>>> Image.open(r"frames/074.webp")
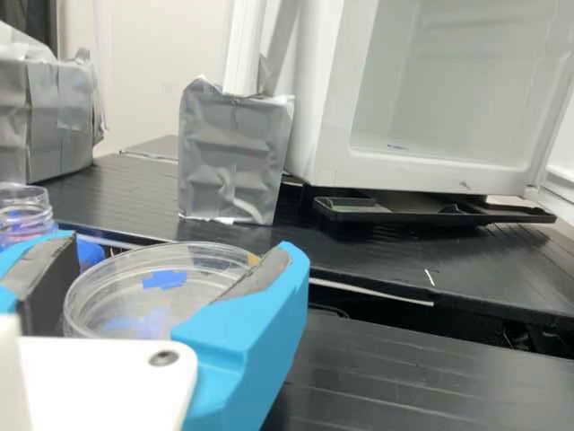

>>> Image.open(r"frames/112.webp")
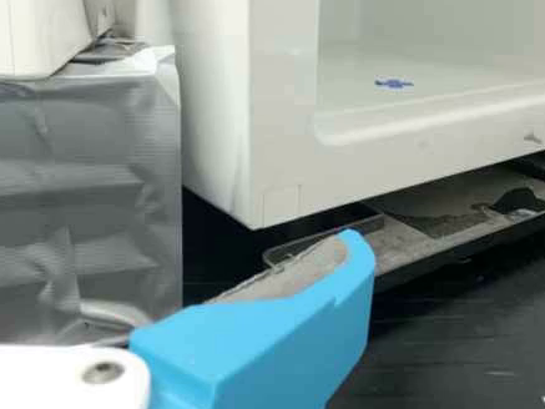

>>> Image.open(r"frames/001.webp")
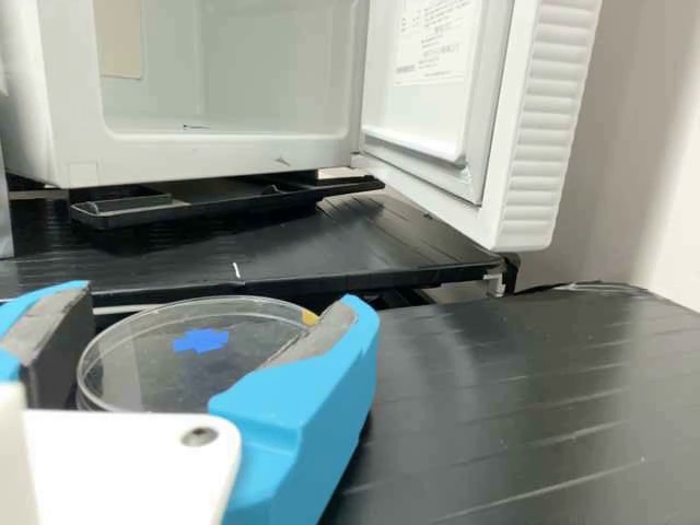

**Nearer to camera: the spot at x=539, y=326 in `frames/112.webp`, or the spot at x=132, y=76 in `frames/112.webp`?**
The spot at x=132, y=76 in `frames/112.webp`.

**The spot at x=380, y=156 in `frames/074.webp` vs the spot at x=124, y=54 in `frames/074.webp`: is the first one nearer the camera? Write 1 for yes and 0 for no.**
1

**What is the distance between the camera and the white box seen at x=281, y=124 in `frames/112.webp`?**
0.218 metres.

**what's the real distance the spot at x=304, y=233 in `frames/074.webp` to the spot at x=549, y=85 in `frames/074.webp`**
0.339 metres.

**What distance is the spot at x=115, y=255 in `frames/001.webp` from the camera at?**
0.325 metres.

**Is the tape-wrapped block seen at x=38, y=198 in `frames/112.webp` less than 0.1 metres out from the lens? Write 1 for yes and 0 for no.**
0

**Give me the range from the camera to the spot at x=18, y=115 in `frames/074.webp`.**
0.368 metres.

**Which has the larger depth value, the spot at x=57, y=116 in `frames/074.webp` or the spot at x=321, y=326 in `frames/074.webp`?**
The spot at x=57, y=116 in `frames/074.webp`.

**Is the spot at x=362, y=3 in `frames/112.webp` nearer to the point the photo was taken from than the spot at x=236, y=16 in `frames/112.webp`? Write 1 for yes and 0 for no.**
0

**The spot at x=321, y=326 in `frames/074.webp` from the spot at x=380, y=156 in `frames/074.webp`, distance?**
0.203 metres.

